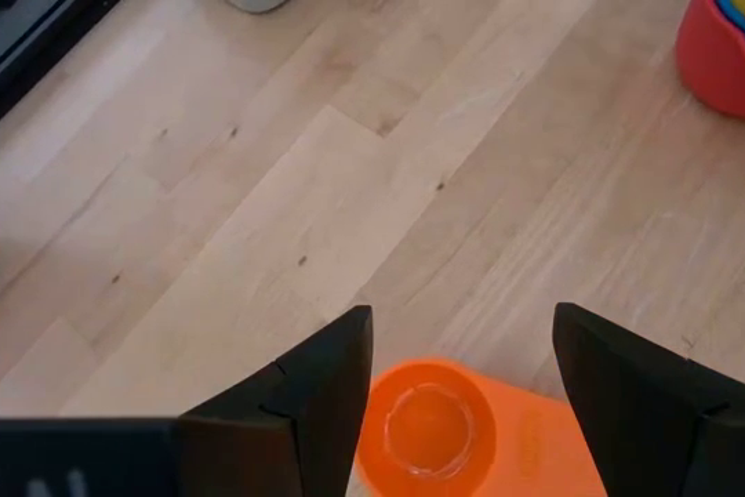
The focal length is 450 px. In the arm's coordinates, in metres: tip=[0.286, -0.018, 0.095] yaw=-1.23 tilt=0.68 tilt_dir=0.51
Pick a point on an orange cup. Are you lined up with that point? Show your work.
Orange cup: pixel (462, 436)
Where the gripper would land if lowered vertically: (477, 363)
Offset right in the image ~ -0.007 m
Offset up in the image ~ -0.031 m
Image right, in the arm's axes = (cos(yaw), sin(yaw)) = (cos(-1.23), sin(-1.23)) = (0.334, -0.942)
Image up, in the arm's axes = (-sin(yaw), cos(yaw)) = (0.942, 0.334)
Move = offset right * image right + offset up * image up = -0.007 * (0.334, -0.942) + (-0.031) * (0.942, 0.334) = (-0.032, -0.004) m
New position = tip + move = (0.286, -0.018) + (-0.032, -0.004) = (0.254, -0.022) m
Length of the move = sqrt((-0.032)**2 + (-0.004)**2) = 0.032 m
Lined up (within 0.02 m)? 0.032 >= 0.02, so no
